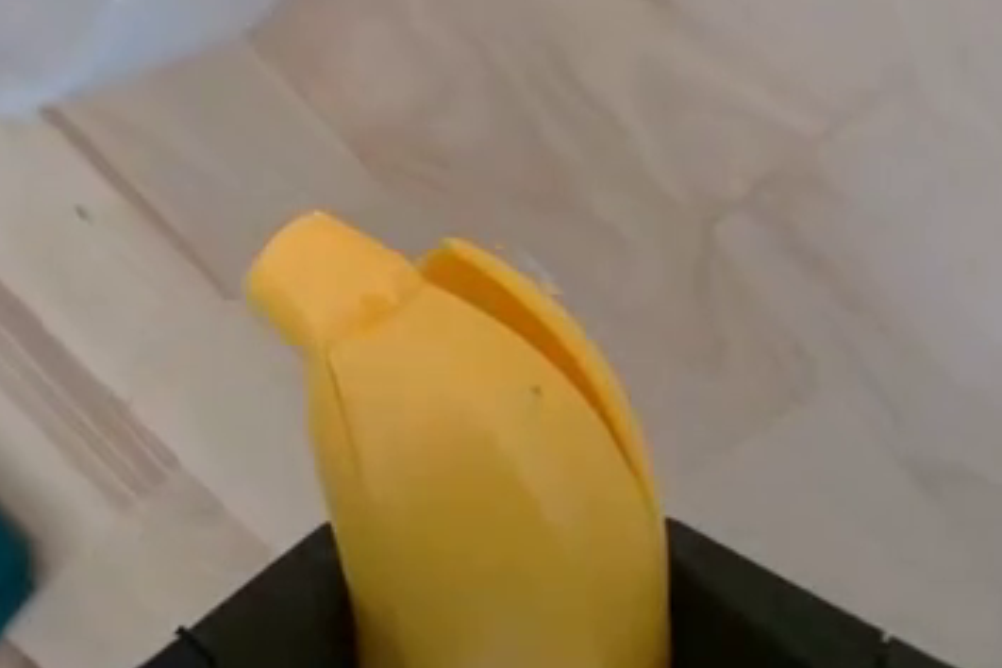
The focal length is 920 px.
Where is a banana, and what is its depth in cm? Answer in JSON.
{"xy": [485, 629], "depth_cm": 8.3}
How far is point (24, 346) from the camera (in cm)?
25.6
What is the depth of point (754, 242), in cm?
20.8
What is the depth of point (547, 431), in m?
0.08
